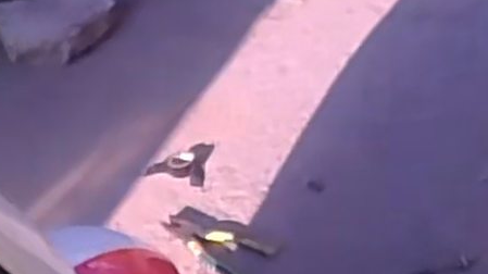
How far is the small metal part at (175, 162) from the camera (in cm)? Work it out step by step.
Opposite edges: (143, 173), (205, 173)
True span ≈ 10.8 cm
Apparent span = 205 − 143 = 62 px
Focal length ≈ 840 px
Depth = focal length × true span ÷ apparent span = 840 × 10.8 ÷ 62 = 146.3 cm
